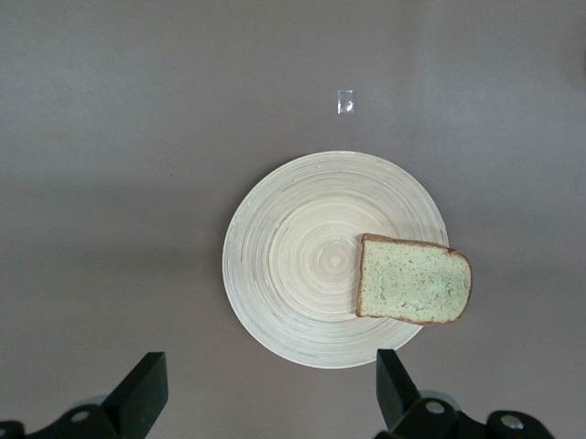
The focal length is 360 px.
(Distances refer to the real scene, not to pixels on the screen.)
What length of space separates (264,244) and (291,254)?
0.041 m

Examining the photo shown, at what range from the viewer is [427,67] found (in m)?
0.456

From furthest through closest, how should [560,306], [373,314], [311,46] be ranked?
[560,306], [373,314], [311,46]

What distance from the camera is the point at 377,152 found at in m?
0.477

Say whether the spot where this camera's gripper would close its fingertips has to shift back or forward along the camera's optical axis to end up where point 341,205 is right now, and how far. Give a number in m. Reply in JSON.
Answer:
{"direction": "forward", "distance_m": 0.308}

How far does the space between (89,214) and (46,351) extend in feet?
0.721

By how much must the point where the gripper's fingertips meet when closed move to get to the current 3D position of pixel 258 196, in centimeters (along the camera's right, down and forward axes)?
(-3.6, -9.6, 28.1)

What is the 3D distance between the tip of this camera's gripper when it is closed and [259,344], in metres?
0.384

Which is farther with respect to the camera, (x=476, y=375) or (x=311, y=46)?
(x=476, y=375)

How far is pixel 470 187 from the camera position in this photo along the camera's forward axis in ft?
1.608

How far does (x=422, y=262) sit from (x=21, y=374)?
0.596m

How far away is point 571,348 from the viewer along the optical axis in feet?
1.785

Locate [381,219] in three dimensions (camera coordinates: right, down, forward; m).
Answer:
(0.115, -0.006, 0.476)

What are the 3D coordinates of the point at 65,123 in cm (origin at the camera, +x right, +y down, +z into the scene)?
(-29.6, -12.8, 45.2)

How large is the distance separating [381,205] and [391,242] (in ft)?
0.167

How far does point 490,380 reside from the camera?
0.550 meters

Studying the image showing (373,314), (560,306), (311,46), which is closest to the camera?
(311,46)

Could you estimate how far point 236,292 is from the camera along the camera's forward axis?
469 mm

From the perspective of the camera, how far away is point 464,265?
445 mm

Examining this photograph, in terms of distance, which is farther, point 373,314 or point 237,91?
point 373,314

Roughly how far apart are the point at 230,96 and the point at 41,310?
402mm

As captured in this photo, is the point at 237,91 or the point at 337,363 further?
the point at 337,363

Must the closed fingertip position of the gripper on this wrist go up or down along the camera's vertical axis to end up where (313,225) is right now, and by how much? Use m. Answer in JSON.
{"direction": "up", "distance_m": 0.060}

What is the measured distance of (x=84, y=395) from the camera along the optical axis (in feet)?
1.735

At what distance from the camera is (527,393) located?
0.557 metres

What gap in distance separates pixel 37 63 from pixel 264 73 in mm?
281

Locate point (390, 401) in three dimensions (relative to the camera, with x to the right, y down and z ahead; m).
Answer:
(0.034, 0.064, 0.127)
